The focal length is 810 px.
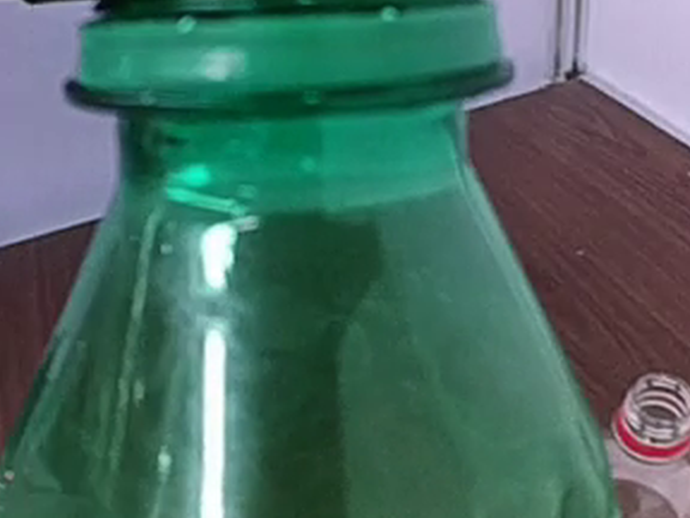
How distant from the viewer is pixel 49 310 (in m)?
0.58

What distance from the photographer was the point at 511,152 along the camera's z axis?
0.71 m

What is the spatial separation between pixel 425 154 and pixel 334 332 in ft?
0.05

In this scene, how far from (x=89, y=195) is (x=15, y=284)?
0.482 feet

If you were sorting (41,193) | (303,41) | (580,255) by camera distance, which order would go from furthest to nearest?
(41,193), (580,255), (303,41)

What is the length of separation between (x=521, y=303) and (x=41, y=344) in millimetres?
541

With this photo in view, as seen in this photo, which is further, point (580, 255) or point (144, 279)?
point (580, 255)

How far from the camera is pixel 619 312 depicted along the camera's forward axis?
0.54 meters

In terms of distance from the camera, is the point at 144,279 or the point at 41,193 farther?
the point at 41,193

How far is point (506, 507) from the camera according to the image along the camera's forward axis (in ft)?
0.19

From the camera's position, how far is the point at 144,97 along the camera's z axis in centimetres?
5.4

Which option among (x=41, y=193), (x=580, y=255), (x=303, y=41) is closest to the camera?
(x=303, y=41)

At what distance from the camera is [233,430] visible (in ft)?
0.18

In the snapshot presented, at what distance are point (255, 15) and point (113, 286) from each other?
23mm

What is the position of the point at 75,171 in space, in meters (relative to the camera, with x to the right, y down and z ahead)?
(-0.244, -0.077, 0.708)

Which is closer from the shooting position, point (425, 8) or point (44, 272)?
point (425, 8)

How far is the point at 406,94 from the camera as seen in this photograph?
5.5 centimetres

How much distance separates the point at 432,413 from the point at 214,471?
1.6 centimetres

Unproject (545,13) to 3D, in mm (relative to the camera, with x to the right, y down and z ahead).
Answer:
(217, -258, 826)

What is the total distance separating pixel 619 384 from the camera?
1.610 feet

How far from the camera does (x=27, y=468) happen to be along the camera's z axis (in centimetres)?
6.2

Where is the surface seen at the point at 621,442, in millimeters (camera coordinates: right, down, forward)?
(102, 69, 285)

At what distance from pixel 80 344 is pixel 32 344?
532 millimetres
